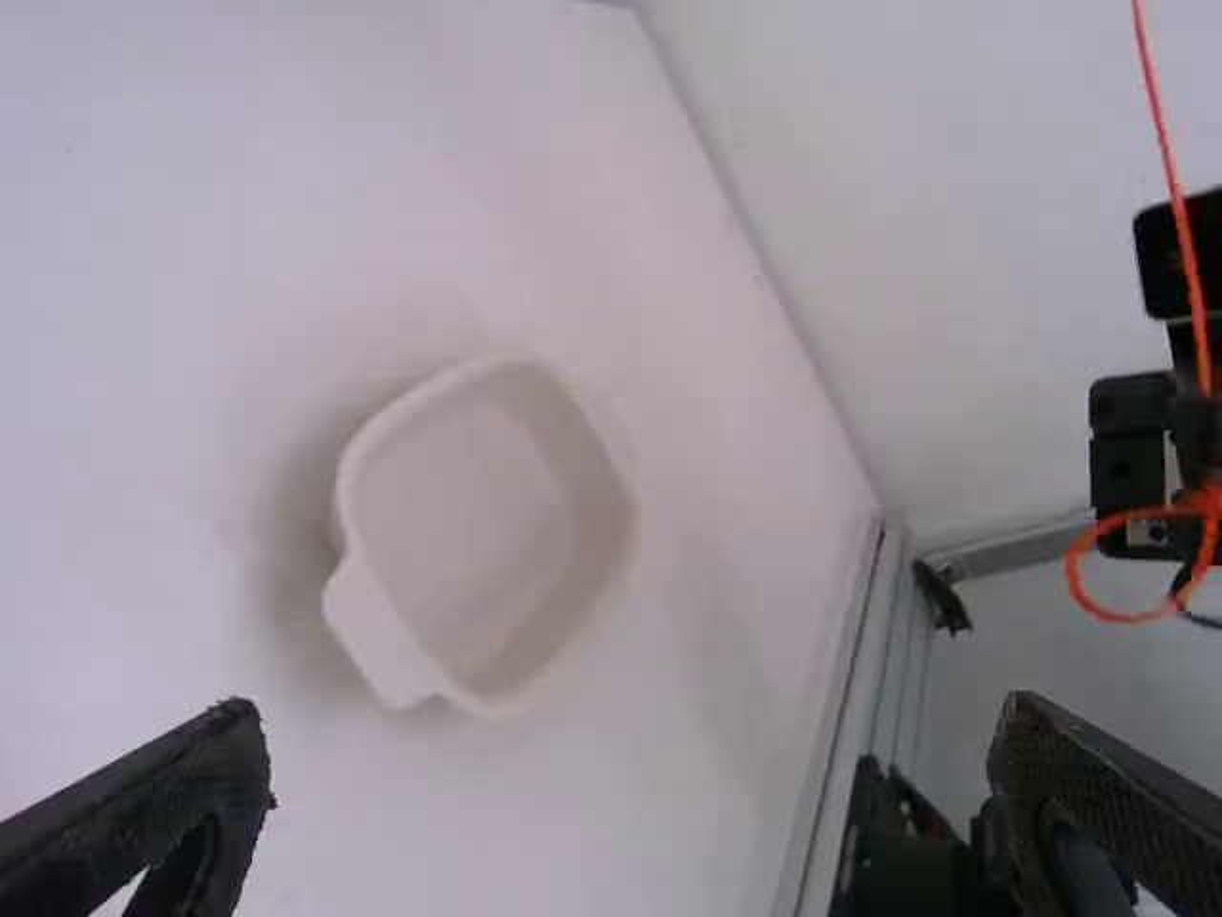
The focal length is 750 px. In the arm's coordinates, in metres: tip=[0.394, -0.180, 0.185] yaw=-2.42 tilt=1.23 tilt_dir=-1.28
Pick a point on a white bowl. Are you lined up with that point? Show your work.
White bowl: at (478, 526)
Spot straight below the gripper: (63, 857)
Error right in the picture ≈ 0.134 m
Error up in the picture ≈ 0.163 m
Picture right, in the arm's axes = (cos(yaw), sin(yaw)) = (cos(-2.42), sin(-2.42)) = (-0.751, -0.661)
Picture up, in the arm's axes = (-sin(yaw), cos(yaw)) = (0.661, -0.751)
Move = error right × picture right + error up × picture up = 0.134 × (-0.751, -0.661) + 0.163 × (0.661, -0.751) = (0.007, -0.211) m
New position = tip + move = (0.394, -0.180) + (0.007, -0.211) = (0.401, -0.391) m
Length of the move = √(0.007² + (-0.211)²) = 0.211 m
Lined up (within 0.02 m)? 0.211 ≥ 0.02, so no
